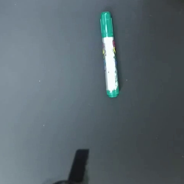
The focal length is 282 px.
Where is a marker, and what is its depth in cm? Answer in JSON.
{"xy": [109, 55], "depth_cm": 40.2}
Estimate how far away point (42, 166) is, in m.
0.474
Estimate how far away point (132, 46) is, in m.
0.417
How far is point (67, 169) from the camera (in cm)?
48.0
